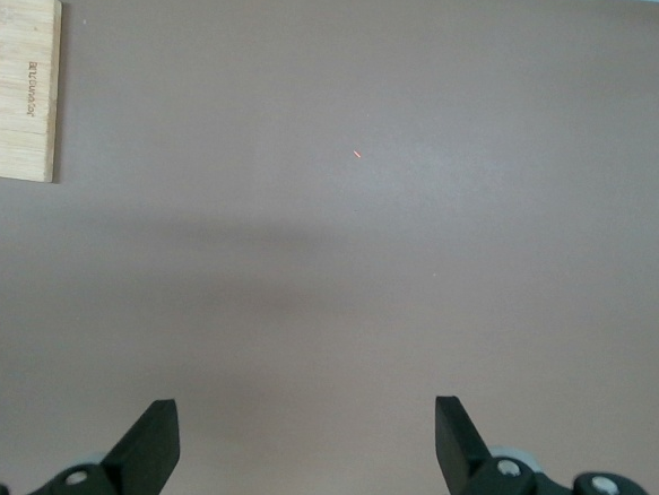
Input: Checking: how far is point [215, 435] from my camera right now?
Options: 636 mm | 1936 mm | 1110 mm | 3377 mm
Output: 636 mm
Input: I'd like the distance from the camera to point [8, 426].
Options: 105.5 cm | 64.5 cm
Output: 64.5 cm
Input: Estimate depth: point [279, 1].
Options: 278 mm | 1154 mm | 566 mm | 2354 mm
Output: 566 mm
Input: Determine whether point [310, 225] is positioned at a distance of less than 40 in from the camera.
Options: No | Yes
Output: Yes
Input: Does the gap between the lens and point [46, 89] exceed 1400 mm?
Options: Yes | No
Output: No
